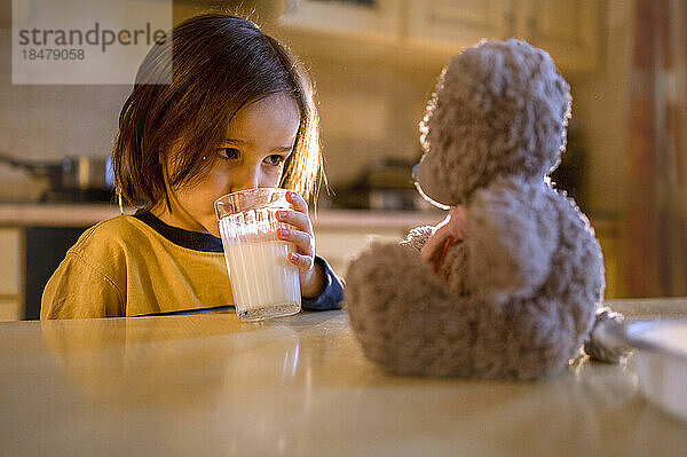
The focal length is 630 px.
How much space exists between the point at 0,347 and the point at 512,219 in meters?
0.40

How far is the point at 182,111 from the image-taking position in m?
0.91

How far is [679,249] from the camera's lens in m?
2.61

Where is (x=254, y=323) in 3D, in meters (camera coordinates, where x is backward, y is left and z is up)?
(-0.62, 0.09, -0.09)

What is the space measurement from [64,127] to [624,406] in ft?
6.73

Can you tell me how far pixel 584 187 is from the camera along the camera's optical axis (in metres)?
2.81

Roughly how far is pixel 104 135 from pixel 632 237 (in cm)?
211

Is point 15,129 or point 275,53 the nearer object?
point 275,53

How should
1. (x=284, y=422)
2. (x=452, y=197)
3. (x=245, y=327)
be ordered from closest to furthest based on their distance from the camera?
(x=284, y=422) → (x=452, y=197) → (x=245, y=327)

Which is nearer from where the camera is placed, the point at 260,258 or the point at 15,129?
the point at 260,258

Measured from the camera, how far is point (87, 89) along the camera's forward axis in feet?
6.71

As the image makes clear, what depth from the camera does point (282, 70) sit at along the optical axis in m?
0.94

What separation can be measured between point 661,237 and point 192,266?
89.7 inches

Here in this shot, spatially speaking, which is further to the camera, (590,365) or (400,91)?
(400,91)

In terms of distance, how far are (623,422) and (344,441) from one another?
5.3 inches

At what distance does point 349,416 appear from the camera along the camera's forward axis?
30 centimetres

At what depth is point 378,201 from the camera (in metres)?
2.47

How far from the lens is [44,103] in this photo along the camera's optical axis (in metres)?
2.04

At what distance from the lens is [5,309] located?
1768mm

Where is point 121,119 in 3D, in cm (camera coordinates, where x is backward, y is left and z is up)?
(-103, 36, 18)

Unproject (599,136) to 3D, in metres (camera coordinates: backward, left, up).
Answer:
(-2.73, -1.11, 0.40)

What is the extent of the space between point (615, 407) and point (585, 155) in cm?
266

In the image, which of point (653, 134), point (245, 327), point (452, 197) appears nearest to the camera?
point (452, 197)
